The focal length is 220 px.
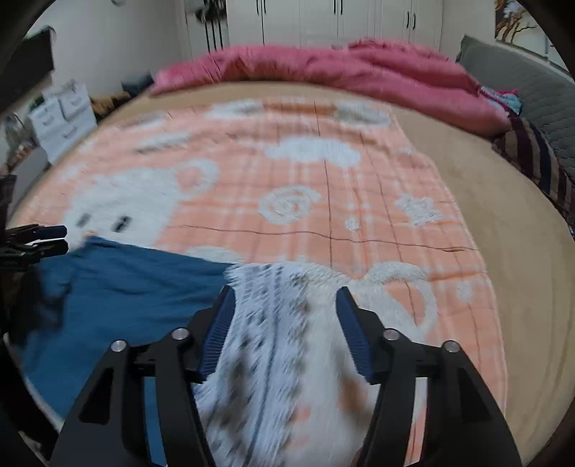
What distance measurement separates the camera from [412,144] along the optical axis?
1.142 feet

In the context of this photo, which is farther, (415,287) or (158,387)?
(415,287)

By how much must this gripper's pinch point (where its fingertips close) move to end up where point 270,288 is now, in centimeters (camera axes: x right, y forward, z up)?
(-1.2, 2.3, 0.0)

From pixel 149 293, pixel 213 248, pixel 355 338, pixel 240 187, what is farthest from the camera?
pixel 240 187

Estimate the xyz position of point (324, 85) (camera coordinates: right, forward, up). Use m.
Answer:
(0.139, 0.652, 0.543)

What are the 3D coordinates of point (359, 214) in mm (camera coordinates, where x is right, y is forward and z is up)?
(82, 233, 24)

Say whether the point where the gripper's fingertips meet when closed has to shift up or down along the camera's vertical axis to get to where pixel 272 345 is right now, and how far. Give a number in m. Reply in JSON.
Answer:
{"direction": "down", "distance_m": 0.035}

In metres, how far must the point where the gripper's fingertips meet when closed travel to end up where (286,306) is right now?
0.020

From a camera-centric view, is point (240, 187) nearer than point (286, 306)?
No

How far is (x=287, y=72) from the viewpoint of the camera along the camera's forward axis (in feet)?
2.157

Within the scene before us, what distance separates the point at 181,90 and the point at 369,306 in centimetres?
108.7

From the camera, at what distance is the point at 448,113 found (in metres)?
0.479

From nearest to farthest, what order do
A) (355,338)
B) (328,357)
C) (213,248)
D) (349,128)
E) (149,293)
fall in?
(355,338), (328,357), (149,293), (213,248), (349,128)

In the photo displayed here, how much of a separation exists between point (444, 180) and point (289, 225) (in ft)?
0.864

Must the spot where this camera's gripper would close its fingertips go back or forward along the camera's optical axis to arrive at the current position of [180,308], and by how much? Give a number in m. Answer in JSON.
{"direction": "forward", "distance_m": 0.024}

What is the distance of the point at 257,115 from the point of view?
0.415m

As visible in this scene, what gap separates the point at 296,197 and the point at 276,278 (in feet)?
0.412

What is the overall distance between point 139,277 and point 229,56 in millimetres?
951

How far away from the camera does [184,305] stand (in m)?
0.155

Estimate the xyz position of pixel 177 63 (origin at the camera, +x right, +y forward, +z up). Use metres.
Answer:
(-1.552, 2.133, 2.487)

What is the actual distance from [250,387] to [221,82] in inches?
41.03

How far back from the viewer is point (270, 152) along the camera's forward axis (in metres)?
0.326

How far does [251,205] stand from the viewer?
250 millimetres

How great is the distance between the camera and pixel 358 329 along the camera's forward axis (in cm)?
8.1

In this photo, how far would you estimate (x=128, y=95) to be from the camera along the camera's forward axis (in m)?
1.227

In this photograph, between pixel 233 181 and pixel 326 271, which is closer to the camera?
pixel 326 271

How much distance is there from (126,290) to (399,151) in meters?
0.416
